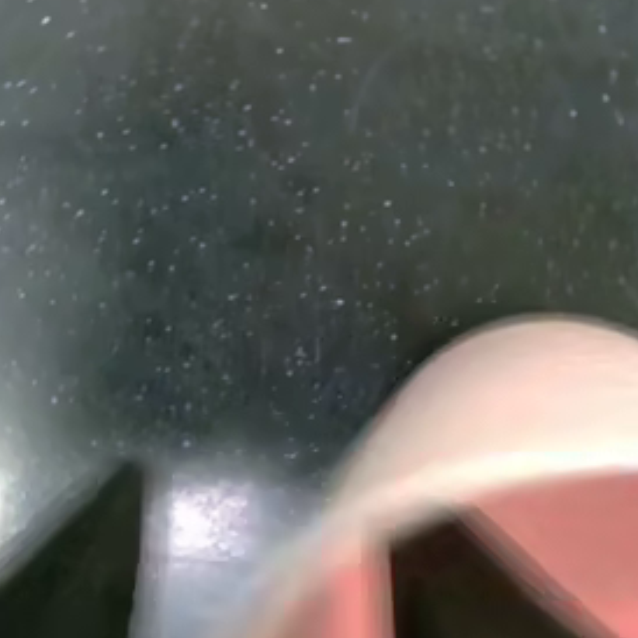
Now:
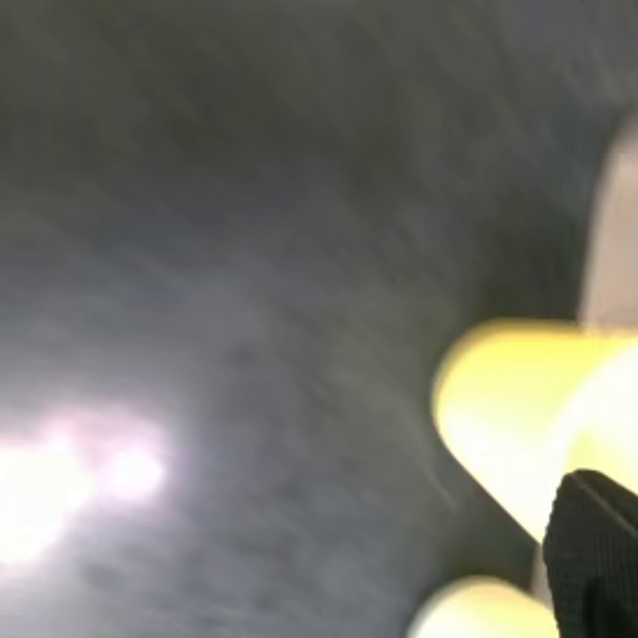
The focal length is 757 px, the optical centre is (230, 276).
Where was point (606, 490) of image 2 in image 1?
on the gripper
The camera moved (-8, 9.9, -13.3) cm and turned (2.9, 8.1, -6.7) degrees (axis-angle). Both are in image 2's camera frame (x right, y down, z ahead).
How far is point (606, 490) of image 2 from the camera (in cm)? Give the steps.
Match in image 1: it moves with the camera, so can't triangulate
Estimated depth ≈ 8.3 cm
